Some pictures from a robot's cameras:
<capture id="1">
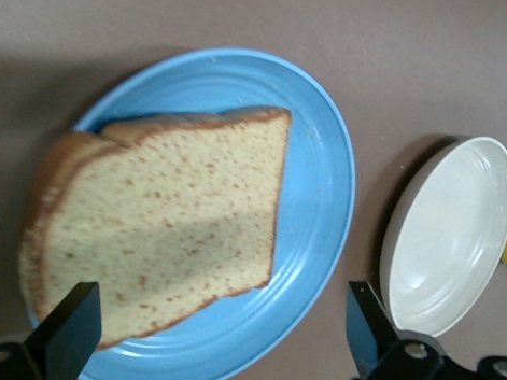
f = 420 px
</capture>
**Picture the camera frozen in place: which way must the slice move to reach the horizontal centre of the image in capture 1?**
right

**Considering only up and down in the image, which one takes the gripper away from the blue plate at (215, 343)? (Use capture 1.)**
up

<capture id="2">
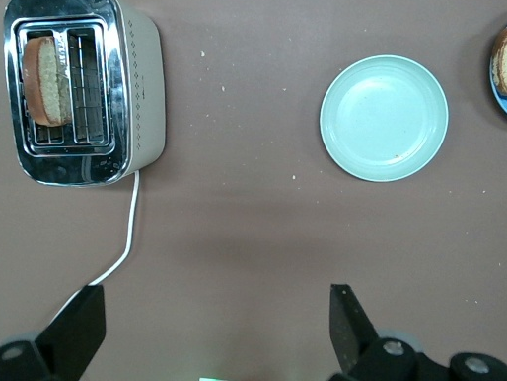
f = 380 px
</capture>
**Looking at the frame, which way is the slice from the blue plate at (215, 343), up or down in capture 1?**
up

